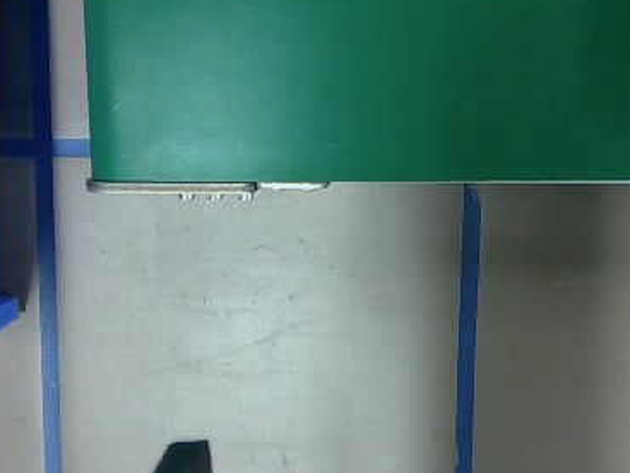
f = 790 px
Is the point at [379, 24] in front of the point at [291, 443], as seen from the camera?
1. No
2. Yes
2
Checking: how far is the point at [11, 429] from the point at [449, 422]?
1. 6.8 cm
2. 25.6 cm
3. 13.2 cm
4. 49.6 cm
2
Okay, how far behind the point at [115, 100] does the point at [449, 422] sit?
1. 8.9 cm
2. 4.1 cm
1
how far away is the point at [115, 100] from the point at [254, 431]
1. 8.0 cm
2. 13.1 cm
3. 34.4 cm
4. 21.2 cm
4
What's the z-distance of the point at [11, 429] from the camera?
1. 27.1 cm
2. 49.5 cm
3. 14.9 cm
2
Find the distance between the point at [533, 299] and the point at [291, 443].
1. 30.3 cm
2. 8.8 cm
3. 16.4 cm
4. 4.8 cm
3
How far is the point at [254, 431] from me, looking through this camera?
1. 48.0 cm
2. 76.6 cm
1
